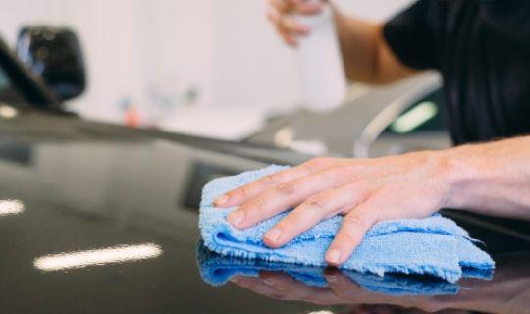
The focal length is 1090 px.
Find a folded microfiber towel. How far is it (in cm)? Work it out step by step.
Location: (373, 250)
Edges: (199, 218), (491, 259)
Span in the image = sqrt((491 - 199)**2 + (259 - 218)**2) = 295 px
True span ~ 22.0 cm
Distance = focal length * true span / span in the image = 1090 * 22.0 / 295 = 81.3 cm
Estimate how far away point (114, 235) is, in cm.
81.6
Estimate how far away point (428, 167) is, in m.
0.963
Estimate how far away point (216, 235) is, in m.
0.810
